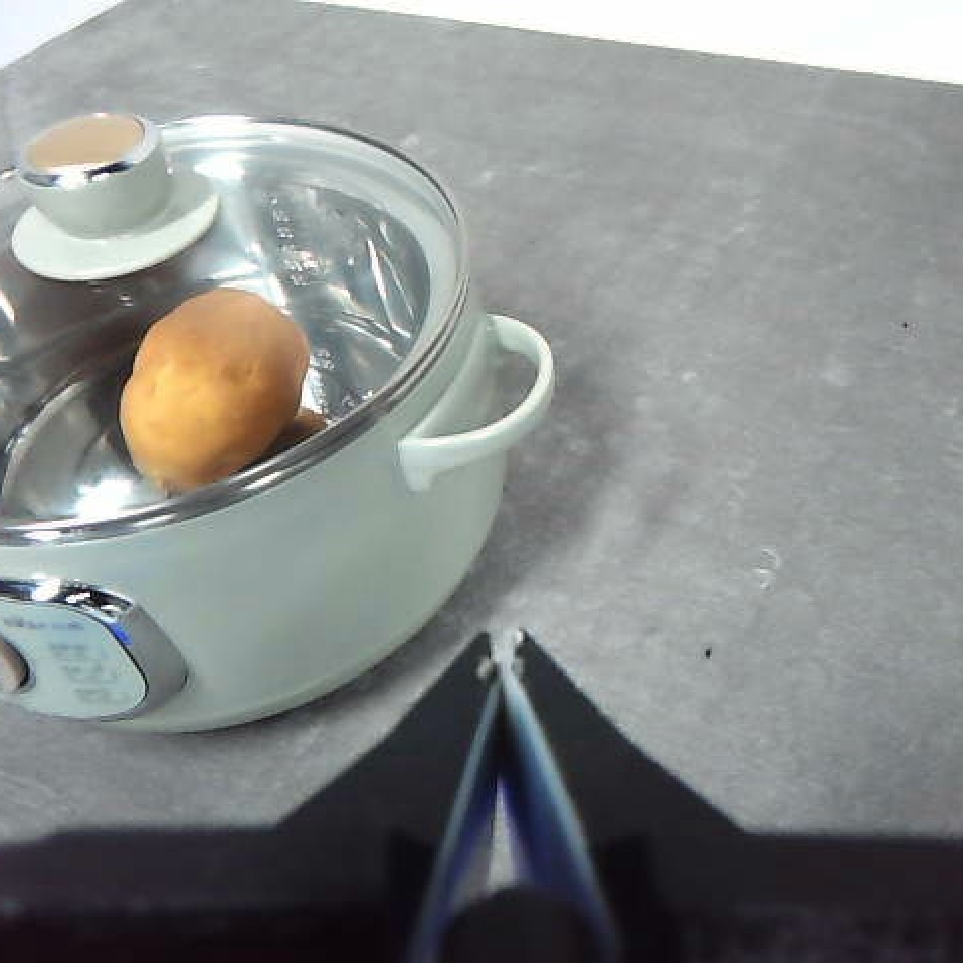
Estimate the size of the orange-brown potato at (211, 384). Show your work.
Actual span ≈ 8.6 cm
Endpoints: (135, 461), (282, 314)
Span in the image = √((282 - 135)² + (461 - 314)²) = 208 px
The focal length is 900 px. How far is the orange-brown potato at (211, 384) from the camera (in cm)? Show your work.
Depth = focal length × actual span / span in the image = 900 × 8.6 / 208 = 37.2 cm
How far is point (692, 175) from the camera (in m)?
0.609
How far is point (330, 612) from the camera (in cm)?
31.4
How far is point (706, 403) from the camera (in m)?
0.465
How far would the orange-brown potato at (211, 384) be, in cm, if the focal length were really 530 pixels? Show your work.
Depth = focal length × actual span / span in the image = 530 × 8.6 / 208 = 21.9 cm
